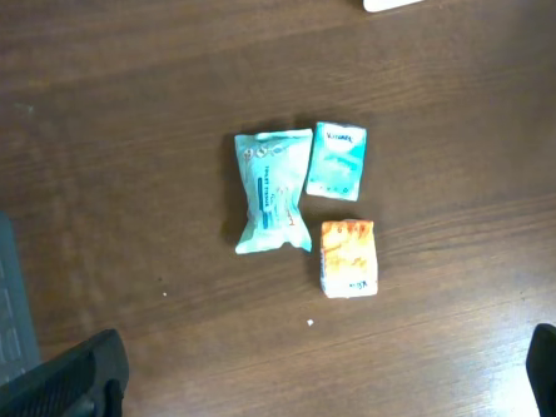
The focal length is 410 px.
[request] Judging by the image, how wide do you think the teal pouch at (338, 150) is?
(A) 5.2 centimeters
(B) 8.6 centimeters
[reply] A
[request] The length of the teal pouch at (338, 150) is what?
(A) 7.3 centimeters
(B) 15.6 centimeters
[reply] A
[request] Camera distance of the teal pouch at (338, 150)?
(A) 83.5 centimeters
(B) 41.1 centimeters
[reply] B
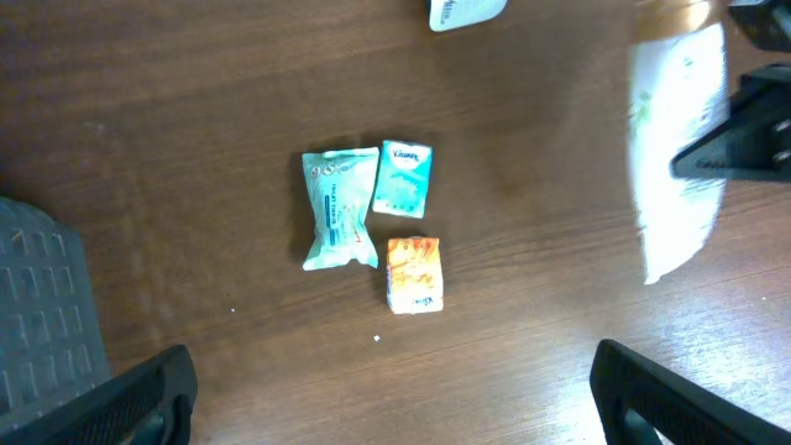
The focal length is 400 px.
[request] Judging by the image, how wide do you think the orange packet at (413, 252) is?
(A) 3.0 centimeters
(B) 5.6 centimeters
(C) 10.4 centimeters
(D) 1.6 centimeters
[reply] B
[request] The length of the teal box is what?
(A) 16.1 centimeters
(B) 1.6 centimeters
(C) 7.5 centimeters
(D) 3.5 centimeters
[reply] C
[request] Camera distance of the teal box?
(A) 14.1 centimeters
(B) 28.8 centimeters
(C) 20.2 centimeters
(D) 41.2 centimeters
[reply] D
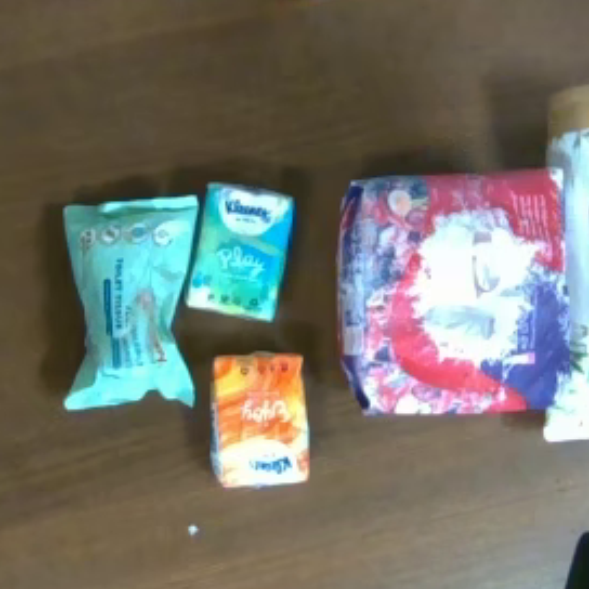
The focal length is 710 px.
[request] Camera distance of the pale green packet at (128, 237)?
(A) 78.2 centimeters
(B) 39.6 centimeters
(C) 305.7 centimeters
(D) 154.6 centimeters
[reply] B
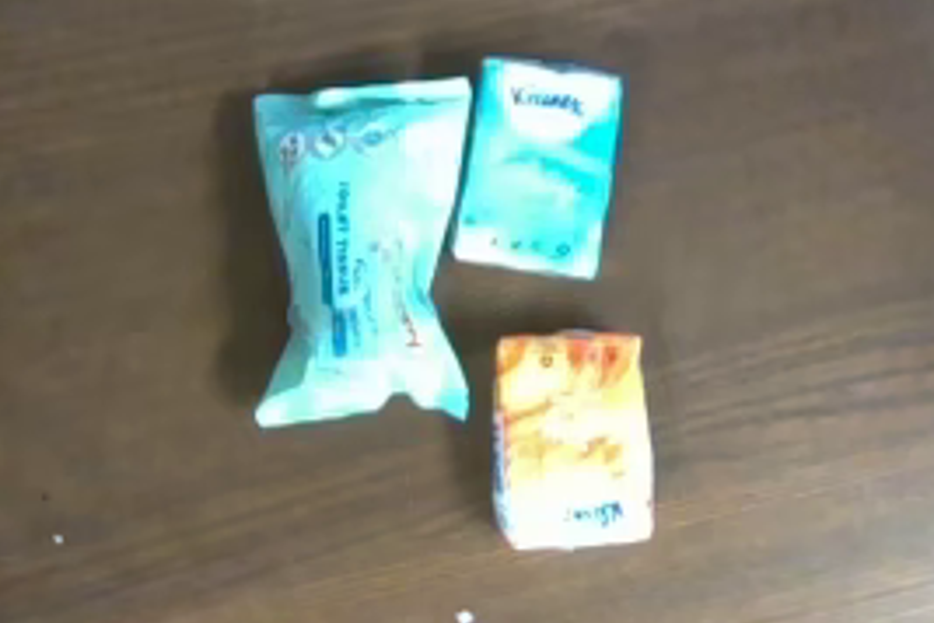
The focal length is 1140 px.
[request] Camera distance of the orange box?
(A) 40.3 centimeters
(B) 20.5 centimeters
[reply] A
